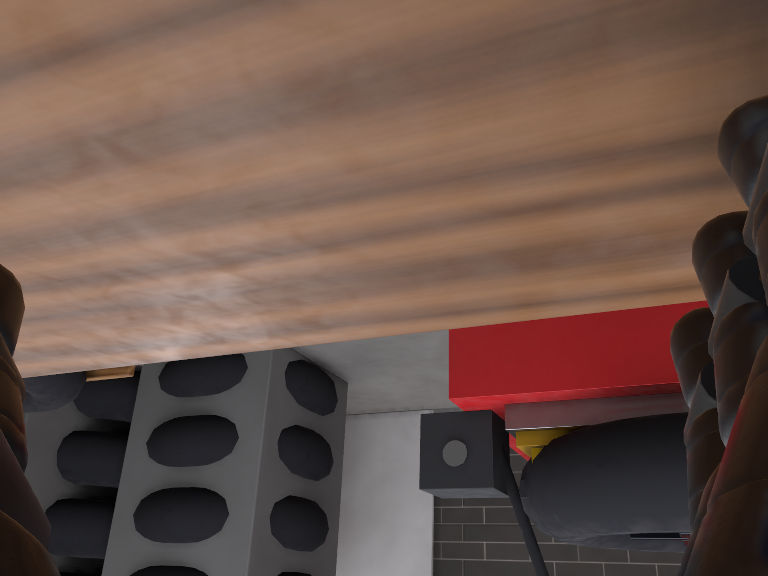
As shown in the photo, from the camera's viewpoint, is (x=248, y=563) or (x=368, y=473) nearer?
(x=248, y=563)

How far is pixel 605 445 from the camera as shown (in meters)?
1.302

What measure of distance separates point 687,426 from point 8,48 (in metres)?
0.235

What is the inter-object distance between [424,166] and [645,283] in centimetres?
16.6

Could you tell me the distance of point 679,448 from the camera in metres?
1.214

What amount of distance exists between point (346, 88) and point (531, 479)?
136.4 cm

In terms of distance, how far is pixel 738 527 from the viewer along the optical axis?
49mm

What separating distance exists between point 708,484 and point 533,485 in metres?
1.457

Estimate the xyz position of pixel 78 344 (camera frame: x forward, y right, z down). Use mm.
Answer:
(514, -232, 43)

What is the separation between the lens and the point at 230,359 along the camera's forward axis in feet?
9.569

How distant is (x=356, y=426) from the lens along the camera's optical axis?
13.406 feet

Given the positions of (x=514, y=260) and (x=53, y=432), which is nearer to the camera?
(x=514, y=260)

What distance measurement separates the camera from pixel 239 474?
2711 millimetres

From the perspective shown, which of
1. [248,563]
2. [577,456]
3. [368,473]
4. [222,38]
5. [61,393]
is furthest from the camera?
[368,473]

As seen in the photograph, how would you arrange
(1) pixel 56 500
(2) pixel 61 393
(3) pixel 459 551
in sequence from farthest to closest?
(3) pixel 459 551 → (1) pixel 56 500 → (2) pixel 61 393

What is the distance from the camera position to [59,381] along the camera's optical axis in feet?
7.218

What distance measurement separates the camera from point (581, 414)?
1465mm

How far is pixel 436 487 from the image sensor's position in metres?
1.573

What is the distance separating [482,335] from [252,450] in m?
1.500

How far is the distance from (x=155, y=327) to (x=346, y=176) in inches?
9.61

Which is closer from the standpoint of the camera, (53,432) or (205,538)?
(205,538)

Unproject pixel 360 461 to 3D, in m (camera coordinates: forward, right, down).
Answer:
(3.985, -0.138, 1.021)

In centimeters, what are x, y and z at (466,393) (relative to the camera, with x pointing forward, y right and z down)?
(151.6, 18.5, 23.6)
